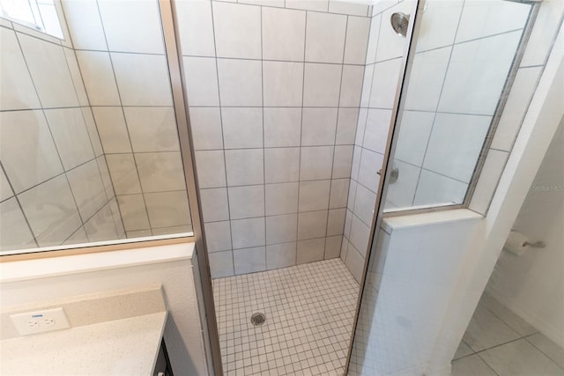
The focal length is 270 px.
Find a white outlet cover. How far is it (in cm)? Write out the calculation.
Position in the image: (40, 321)
Endpoints: (14, 323), (67, 319)
Span in pixels = √((67 − 14)² + (323 − 319)²) = 53 px
Actual span ≈ 11.0 cm
Depth = focal length × actual span / span in pixels = 270 × 11.0 / 53 = 56.0 cm
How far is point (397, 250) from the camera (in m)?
0.763
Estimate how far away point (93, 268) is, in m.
0.558
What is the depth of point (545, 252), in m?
0.826
